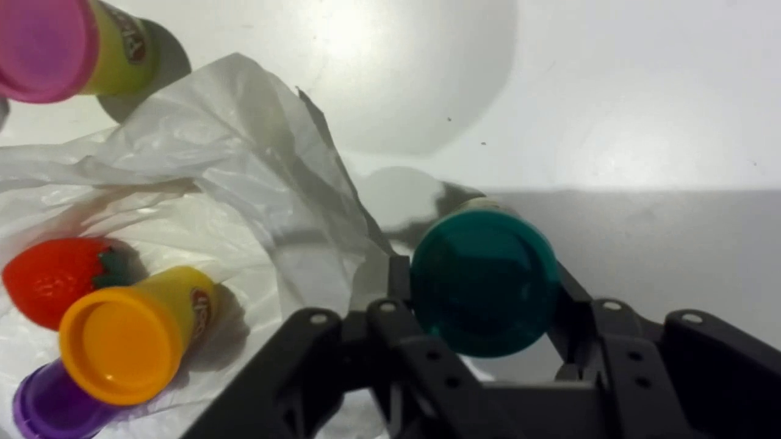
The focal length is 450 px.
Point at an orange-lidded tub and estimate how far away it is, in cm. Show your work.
Location: (121, 342)
Endpoints: (87, 294), (182, 357)
Size in the image = √((182 − 87)² + (357 − 294)²) = 114 px
True size ≈ 4.6 cm
Distance = focal length × true size ÷ size in the image = 450 × 4.6 ÷ 114 = 18.2 cm
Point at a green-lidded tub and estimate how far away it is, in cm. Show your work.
Location: (484, 283)
Endpoints: (423, 235), (548, 330)
Size in the image = √((548 − 423)² + (330 − 235)²) = 157 px
True size ≈ 5.2 cm
Distance = focal length × true size ÷ size in the image = 450 × 5.2 ÷ 157 = 14.9 cm
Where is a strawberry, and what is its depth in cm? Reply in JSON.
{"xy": [55, 278], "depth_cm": 20.6}
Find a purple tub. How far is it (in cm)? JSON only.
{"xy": [70, 399], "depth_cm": 21.9}
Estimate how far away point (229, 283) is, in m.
0.234
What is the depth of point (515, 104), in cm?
20.5
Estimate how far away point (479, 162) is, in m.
0.212
